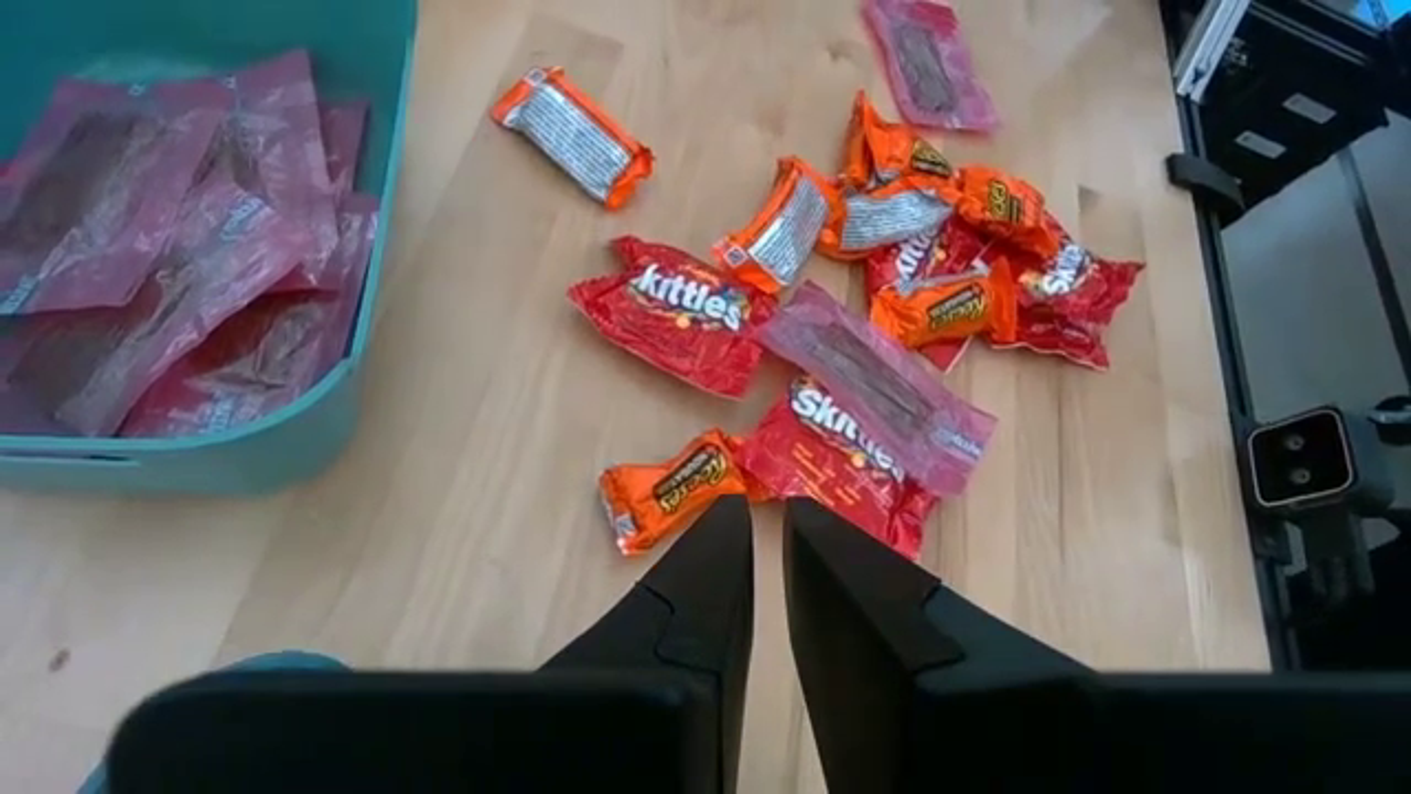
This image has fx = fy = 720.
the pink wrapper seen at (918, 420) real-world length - 0.110 meters
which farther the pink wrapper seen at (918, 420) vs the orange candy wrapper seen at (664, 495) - The pink wrapper
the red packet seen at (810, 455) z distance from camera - 0.286 meters
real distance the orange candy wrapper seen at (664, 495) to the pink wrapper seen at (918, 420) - 0.125 meters
